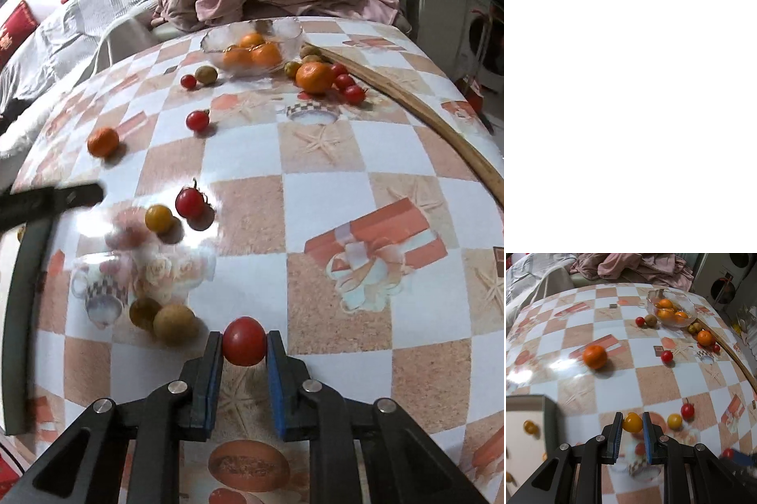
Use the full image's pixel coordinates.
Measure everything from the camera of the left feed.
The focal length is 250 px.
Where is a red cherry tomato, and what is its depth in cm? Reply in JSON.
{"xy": [244, 342], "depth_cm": 10.8}
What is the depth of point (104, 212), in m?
0.211
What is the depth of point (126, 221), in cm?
19.9
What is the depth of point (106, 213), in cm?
21.0
